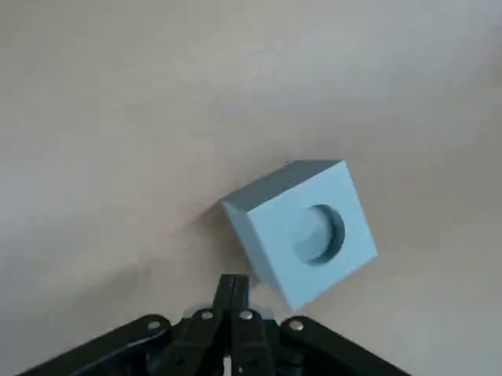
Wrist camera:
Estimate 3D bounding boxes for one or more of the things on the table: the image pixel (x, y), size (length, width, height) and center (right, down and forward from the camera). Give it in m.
1. light blue cube: [303, 228], [0.101, 0.097, 0.081], [0.039, 0.034, 0.283] m

